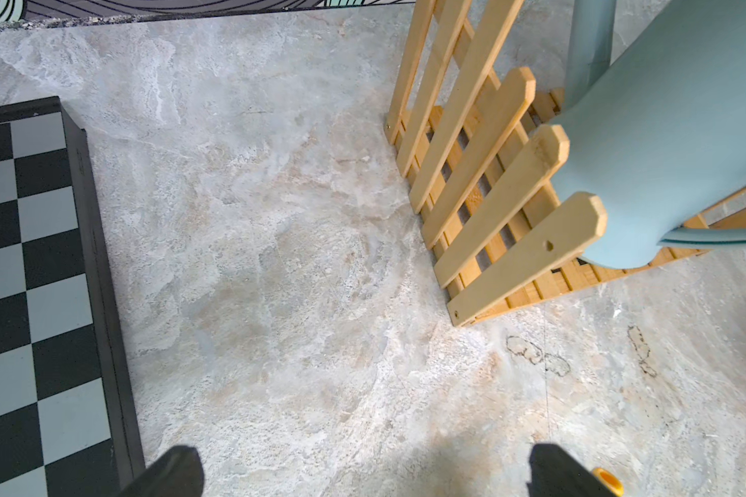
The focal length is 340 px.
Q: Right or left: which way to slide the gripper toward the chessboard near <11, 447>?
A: left
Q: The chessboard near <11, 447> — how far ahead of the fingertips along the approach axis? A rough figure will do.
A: 7 cm
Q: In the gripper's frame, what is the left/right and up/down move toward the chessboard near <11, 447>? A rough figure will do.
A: 21 cm to the left, then 9 cm down
